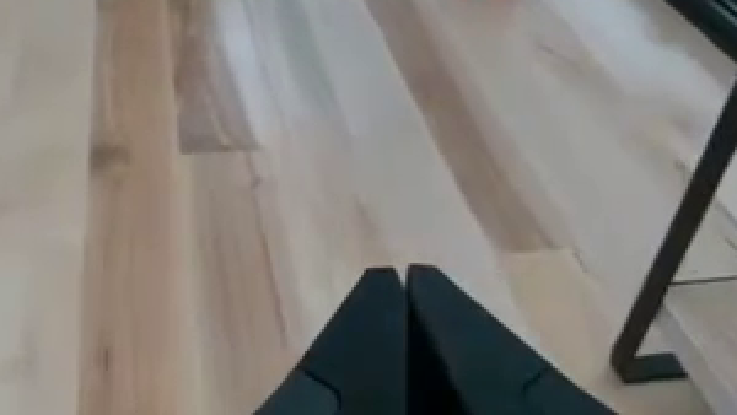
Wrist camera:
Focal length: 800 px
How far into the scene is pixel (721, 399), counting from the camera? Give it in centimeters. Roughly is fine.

26 cm

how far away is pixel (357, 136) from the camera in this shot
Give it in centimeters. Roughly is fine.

41 cm

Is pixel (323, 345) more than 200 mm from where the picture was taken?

No

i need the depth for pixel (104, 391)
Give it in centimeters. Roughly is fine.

28 cm

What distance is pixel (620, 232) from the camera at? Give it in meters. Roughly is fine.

0.37 m

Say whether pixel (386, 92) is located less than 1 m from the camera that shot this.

Yes

